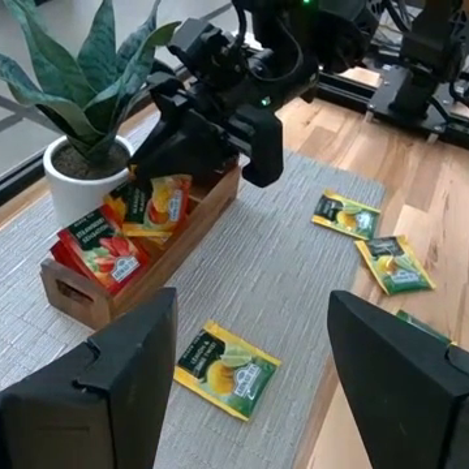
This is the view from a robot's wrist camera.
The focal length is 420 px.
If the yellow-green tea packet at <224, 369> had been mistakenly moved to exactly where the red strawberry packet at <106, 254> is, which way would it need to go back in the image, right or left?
Right
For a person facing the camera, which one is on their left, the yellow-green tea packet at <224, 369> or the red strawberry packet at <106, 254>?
The yellow-green tea packet
